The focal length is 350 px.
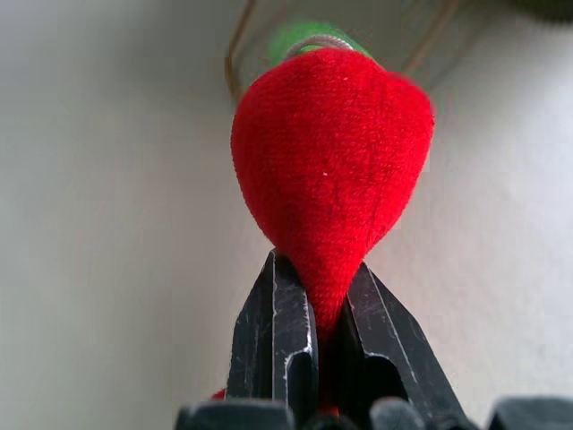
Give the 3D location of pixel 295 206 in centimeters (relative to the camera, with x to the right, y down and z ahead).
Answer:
(0.2, -0.2, 7.0)

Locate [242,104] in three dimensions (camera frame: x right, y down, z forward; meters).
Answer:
(-0.009, -0.026, 0.080)

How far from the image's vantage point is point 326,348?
6.7 cm

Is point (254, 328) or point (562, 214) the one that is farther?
point (562, 214)

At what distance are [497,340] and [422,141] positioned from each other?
0.091 meters

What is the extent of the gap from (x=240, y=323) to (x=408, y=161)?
0.048 m

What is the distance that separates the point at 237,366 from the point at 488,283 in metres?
0.112

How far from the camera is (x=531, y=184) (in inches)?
5.46

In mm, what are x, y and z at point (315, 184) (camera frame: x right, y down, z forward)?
(7, -6, 69)

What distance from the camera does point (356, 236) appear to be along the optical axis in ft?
0.230

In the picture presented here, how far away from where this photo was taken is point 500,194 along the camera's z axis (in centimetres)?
13.9

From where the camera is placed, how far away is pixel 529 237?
0.439 ft

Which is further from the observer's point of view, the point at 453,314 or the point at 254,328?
the point at 453,314

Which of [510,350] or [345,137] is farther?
[510,350]

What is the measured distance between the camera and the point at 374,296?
2.68 inches

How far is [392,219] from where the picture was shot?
7.5 cm

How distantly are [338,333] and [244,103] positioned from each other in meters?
0.053

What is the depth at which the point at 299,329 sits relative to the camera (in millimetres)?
61

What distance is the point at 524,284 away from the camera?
130 mm
